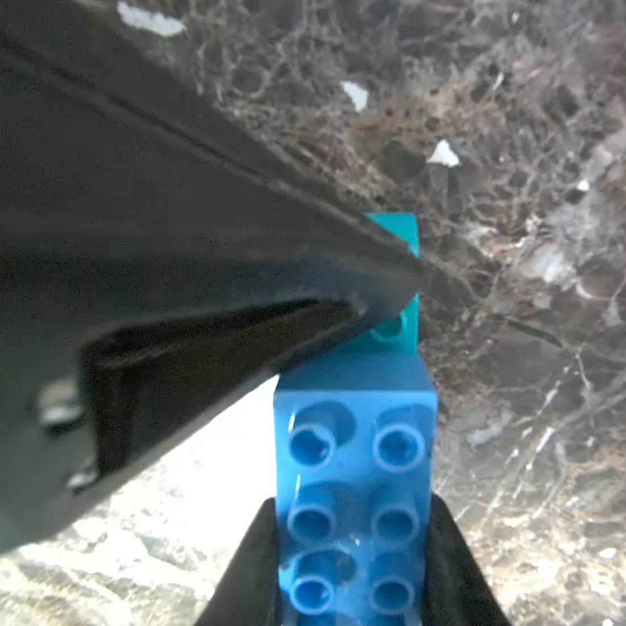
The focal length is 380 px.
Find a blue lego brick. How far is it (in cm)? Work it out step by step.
Pixel: (356, 405)
Endpoints: (277, 490), (430, 490)
Apparent size = 430 - 277 = 153 px
True size ≈ 3.0 cm
Depth = focal length × true size / apparent size = 380 × 3.0 / 153 = 7.5 cm
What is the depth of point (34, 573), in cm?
13.9
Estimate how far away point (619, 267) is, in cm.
10.9
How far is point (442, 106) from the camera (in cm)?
10.3
